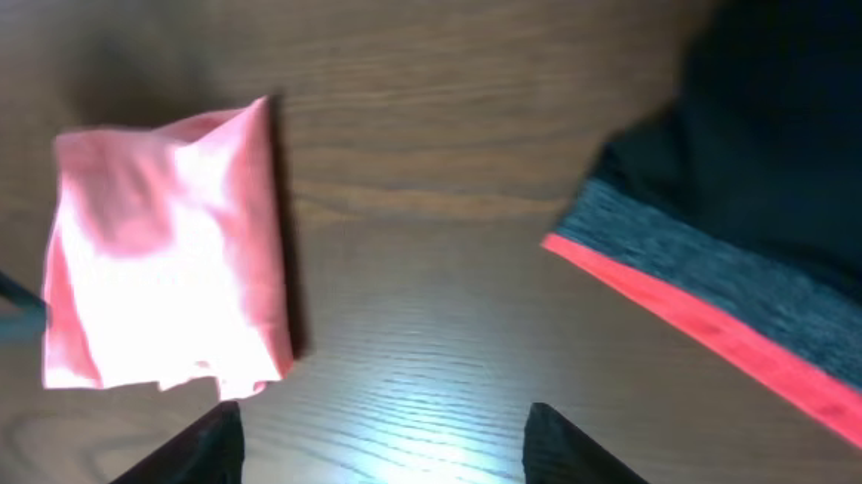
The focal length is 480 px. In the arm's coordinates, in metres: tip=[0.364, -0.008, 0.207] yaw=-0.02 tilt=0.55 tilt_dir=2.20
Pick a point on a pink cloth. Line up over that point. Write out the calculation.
Pink cloth: at (166, 287)
Spot straight below the gripper: (506, 321)
Offset right in the picture ≈ -0.231 m
Offset up in the picture ≈ 0.017 m
Picture right, in the arm's axes = (cos(yaw), sin(yaw)) = (cos(-0.02), sin(-0.02)) = (1.000, -0.020)
Picture up, in the arm's axes = (-sin(yaw), cos(yaw)) = (0.020, 1.000)
Move = offset right × picture right + offset up × picture up = -0.231 × (1.000, -0.020) + 0.017 × (0.020, 1.000) = (-0.231, 0.022) m
Target = tip + move = (0.364, -0.008) + (-0.231, 0.022) = (0.133, 0.014) m
Distance to move = √((-0.231)² + 0.022²) = 0.232 m
Lined up before moving (within 0.02 m)? 0.232 ≥ 0.02, so no
